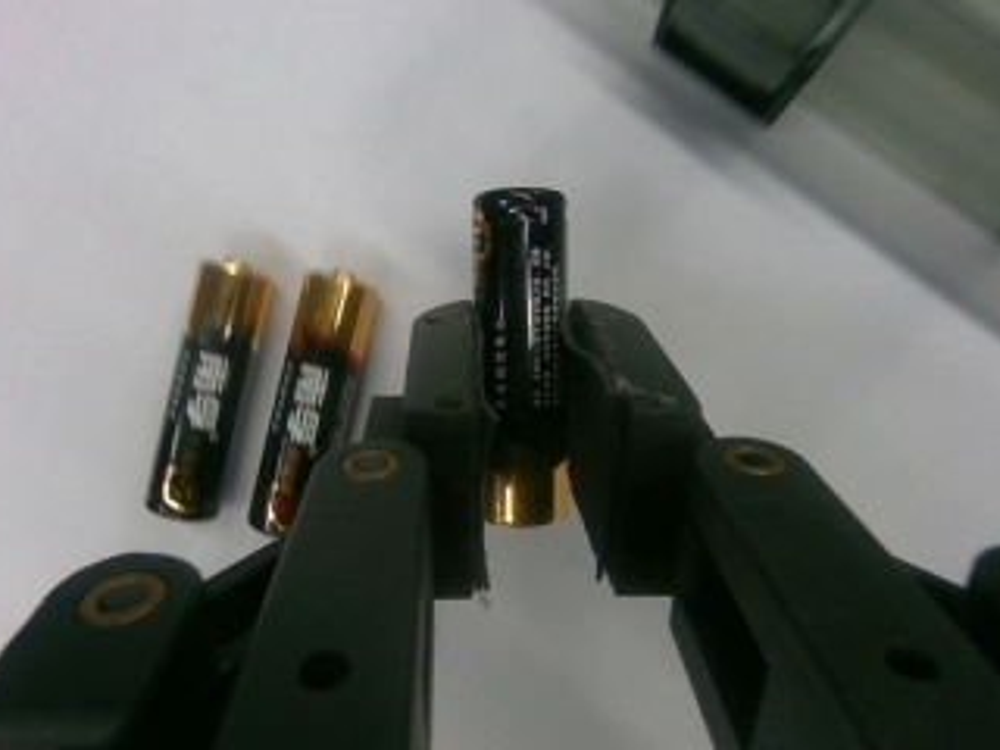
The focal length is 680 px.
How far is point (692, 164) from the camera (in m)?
0.128
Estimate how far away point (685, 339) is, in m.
0.128
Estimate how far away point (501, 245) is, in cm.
9.9
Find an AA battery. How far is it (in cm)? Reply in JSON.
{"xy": [229, 298], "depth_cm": 12.7}
